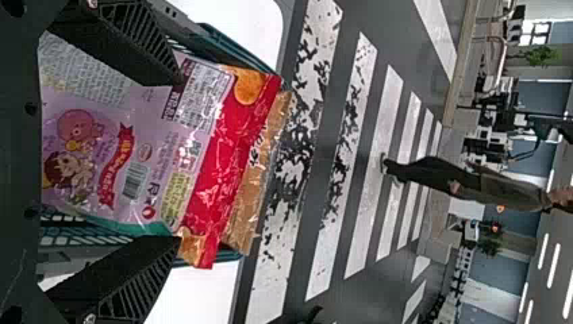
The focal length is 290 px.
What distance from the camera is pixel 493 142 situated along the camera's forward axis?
8.07 meters

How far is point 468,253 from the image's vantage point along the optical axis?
12.77 meters

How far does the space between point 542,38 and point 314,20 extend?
14499 millimetres

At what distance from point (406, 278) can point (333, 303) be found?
10.604 feet

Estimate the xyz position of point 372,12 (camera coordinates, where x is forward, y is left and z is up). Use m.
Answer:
(2.445, -0.719, 1.244)

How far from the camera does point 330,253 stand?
2646 millimetres

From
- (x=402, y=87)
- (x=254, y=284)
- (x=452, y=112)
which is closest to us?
(x=254, y=284)

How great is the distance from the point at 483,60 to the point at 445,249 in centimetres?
576.7

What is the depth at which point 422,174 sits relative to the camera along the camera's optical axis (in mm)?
3329

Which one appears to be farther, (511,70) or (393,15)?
(511,70)

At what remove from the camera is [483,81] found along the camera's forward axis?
25.140 feet

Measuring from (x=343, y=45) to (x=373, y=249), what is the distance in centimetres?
251.0

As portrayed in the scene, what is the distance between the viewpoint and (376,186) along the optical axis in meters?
3.29

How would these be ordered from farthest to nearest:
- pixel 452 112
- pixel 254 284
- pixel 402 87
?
pixel 452 112 → pixel 402 87 → pixel 254 284

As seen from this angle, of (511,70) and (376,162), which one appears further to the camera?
(511,70)

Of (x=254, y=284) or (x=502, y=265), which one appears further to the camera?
(x=502, y=265)

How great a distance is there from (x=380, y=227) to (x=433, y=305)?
8.20m

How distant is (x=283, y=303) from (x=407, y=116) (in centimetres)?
274.2

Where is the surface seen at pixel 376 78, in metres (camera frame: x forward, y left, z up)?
(2.756, -0.845, 0.772)

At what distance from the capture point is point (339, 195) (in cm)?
257.9

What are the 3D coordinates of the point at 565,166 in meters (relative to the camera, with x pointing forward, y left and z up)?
(9.081, -8.711, -0.191)

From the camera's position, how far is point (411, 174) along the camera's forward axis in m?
3.40

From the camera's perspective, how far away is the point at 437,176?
128.25 inches
